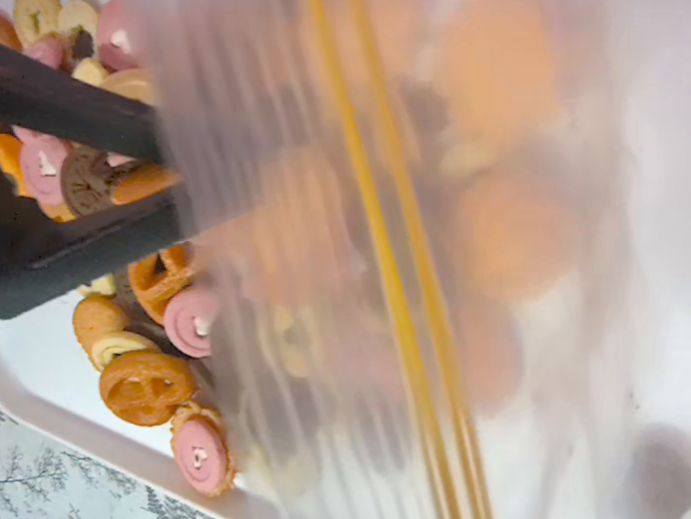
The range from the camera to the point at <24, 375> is 41 cm.
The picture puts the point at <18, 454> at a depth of 44 cm.
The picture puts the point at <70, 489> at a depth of 41 cm.
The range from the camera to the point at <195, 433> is 31 cm.
